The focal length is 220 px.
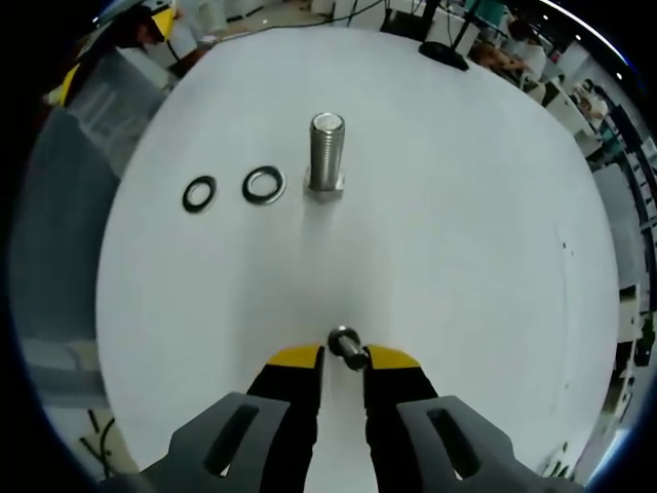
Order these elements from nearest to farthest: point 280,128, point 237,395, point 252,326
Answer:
point 237,395 → point 252,326 → point 280,128

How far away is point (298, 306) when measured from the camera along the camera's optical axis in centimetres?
13.8

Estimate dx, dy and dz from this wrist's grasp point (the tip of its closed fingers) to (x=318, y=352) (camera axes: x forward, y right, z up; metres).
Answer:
(-0.027, -0.012, 0.012)

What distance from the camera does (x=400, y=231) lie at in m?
0.157

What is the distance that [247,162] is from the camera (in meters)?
0.163

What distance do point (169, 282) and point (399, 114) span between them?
0.876 feet

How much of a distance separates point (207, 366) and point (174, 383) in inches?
1.72

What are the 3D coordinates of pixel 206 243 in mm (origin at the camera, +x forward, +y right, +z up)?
(143, -96, 5)

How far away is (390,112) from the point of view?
0.628 ft

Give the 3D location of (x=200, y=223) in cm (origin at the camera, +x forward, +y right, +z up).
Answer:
(14.7, -10.5, 2.2)

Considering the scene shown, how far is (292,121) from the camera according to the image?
177 millimetres

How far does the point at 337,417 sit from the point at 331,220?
14.2cm

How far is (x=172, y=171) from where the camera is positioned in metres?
0.157

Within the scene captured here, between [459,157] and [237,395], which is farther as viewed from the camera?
[459,157]

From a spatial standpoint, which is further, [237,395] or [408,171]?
[408,171]

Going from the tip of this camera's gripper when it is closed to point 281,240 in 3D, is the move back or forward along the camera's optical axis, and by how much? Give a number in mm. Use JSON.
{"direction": "forward", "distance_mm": 23}

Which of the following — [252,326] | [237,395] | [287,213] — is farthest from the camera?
[287,213]

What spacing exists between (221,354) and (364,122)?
231 millimetres

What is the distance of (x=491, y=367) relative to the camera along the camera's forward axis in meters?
0.134

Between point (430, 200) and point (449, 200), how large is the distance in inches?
0.78

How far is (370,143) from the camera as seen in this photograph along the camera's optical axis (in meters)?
0.176

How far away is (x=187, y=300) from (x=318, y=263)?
0.339 feet

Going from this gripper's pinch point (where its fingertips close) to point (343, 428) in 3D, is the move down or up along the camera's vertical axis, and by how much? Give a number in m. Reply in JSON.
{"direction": "down", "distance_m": 0.065}

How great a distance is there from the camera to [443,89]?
0.221m

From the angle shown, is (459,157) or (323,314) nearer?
(323,314)

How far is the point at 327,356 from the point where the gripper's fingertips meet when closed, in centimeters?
1.3

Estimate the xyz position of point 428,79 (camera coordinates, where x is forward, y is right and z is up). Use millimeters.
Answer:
(225, 137, 252)
